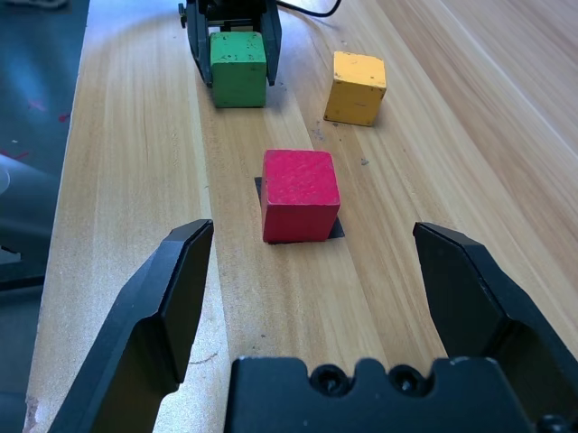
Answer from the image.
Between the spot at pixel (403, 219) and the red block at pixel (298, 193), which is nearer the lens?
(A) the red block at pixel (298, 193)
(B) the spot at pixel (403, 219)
A
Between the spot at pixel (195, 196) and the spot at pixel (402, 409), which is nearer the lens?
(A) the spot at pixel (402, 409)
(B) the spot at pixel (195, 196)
A
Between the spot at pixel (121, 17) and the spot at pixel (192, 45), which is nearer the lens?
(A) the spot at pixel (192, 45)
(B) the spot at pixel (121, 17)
A
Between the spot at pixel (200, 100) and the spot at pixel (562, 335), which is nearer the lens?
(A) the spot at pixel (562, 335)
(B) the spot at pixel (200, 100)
A
